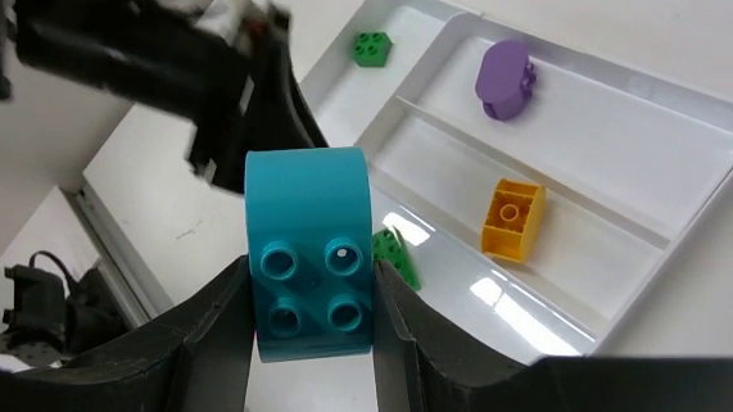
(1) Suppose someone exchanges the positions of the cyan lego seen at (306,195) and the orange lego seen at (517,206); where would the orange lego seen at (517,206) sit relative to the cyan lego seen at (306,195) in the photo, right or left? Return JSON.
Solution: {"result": "left"}
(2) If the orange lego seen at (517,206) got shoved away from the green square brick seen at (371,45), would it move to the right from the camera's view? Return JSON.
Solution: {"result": "yes"}
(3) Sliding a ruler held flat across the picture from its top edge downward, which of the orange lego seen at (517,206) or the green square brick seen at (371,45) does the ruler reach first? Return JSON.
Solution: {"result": "the green square brick"}
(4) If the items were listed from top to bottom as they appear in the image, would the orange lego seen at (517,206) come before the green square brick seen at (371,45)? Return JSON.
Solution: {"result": "no"}
